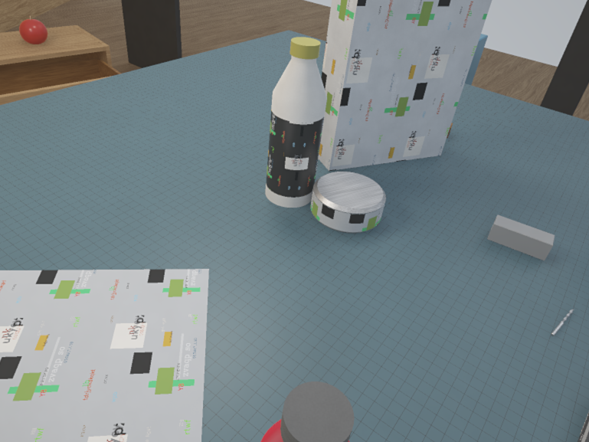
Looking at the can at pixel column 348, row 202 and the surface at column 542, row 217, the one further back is the surface at column 542, row 217.
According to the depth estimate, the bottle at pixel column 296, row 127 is 48.4 cm from the camera.
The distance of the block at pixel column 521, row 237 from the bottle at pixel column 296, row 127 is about 28.1 cm.
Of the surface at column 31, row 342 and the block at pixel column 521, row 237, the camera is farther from the block at pixel column 521, row 237.
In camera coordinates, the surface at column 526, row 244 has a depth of 51.5 cm.
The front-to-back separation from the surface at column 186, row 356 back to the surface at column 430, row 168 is 29.2 cm.
